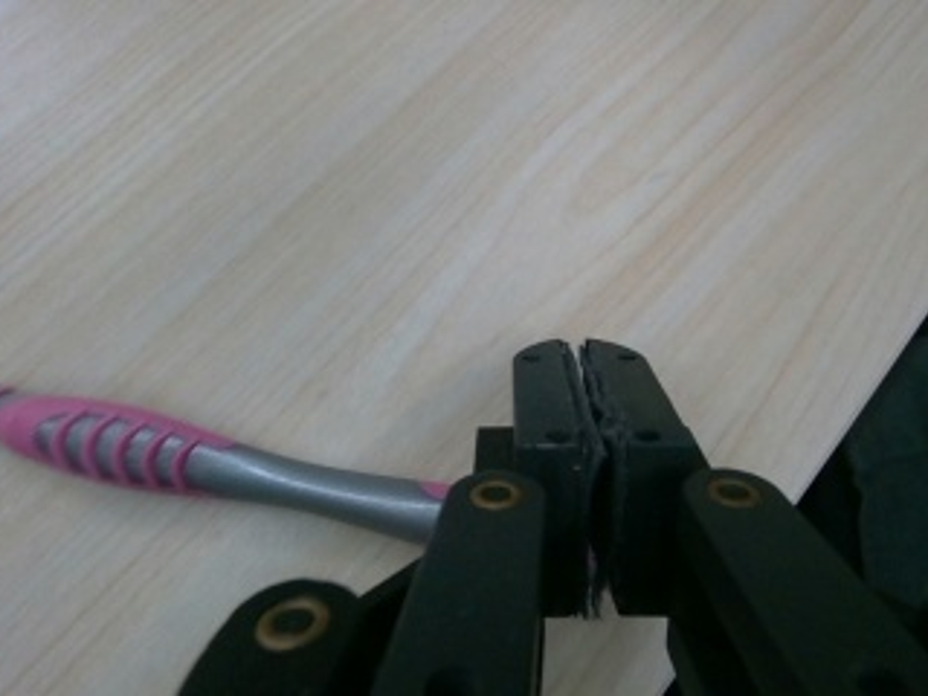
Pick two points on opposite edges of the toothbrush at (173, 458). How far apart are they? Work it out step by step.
Actual size ≈ 1.2 cm
Edges: (167, 490), (180, 422)
Size in the image = √((180 - 167)² + (490 - 422)²) = 69 px
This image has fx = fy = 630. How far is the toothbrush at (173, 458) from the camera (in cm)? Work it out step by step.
Distance = focal length × actual size / size in the image = 630 × 1.2 / 69 = 11.0 cm
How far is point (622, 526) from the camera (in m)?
0.075
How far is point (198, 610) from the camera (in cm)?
10.4
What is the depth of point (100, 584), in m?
0.104
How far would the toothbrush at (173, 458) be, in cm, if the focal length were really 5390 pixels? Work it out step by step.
Distance = focal length × actual size / size in the image = 5390 × 1.2 / 69 = 93.7 cm
